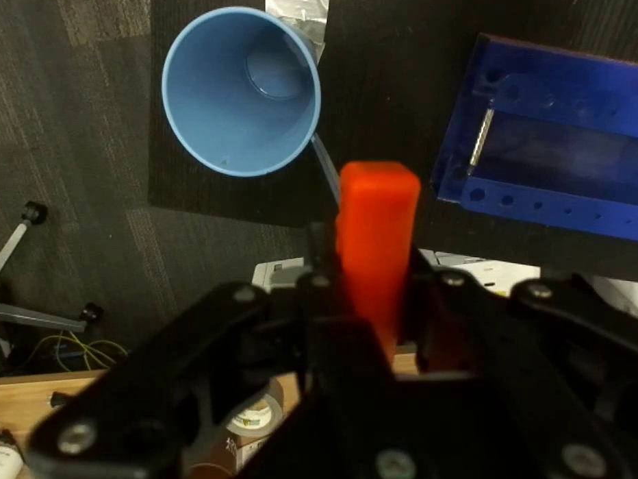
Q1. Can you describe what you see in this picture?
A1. A black gripper holds an orange-red block above a dark surface with a light blue cup and a shiny dark blue object with holes, with the floor and some clutter visible beyond.

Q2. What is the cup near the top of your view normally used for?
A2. Holding drinks

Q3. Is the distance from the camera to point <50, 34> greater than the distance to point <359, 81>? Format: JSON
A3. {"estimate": true}

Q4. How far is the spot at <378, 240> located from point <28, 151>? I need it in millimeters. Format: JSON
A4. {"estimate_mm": 1617}

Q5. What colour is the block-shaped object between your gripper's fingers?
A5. It is bright orange-red.

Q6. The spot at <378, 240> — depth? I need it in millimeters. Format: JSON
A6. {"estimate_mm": 141}

